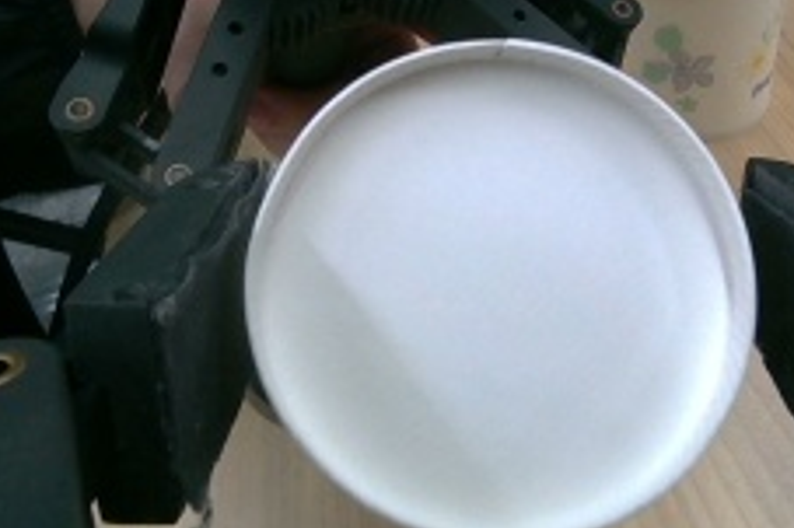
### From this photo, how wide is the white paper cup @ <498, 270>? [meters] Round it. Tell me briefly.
For the white paper cup @ <498, 270>, the width is 0.06 m.

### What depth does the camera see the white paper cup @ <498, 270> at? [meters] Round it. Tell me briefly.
The white paper cup @ <498, 270> lies at roughly 0.09 m from the camera.

